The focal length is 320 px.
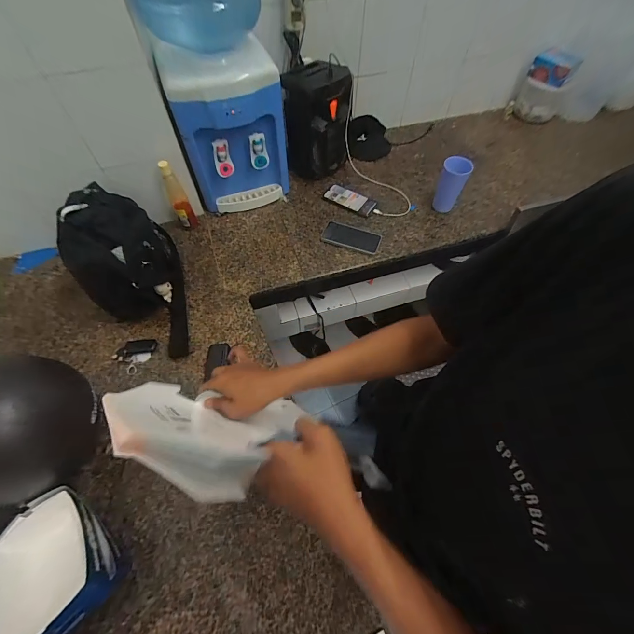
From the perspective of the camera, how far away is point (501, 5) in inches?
39.23

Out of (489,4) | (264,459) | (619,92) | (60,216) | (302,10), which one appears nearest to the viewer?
(264,459)

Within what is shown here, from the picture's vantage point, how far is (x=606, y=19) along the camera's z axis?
41.20 inches

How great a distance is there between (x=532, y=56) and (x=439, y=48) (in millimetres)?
366

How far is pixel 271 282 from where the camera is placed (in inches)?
33.82

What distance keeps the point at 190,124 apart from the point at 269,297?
459 millimetres

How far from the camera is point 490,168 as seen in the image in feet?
3.58

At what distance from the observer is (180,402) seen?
0.48 metres

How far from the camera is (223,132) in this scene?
802 millimetres

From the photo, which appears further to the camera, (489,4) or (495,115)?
(495,115)

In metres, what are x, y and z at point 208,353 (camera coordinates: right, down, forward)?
(-0.251, 0.085, 0.744)

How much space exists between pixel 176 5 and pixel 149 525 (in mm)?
962

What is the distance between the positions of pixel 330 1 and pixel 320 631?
1.33 metres

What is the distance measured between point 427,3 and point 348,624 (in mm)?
1478

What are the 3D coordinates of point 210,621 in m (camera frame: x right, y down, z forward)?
(-0.171, 0.490, 0.516)

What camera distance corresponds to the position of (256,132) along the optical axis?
828mm

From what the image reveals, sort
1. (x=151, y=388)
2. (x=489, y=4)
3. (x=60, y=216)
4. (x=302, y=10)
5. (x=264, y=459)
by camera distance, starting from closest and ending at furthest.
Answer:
(x=264, y=459), (x=151, y=388), (x=60, y=216), (x=302, y=10), (x=489, y=4)

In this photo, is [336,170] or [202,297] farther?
[336,170]

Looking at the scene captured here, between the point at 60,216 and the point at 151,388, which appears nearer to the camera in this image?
the point at 151,388

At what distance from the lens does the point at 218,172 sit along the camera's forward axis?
89.3 cm

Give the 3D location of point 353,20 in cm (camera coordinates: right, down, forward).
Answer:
(10.1, -81.9, 88.6)

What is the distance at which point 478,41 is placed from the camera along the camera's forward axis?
105.2 centimetres

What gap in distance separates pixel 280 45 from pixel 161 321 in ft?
2.82
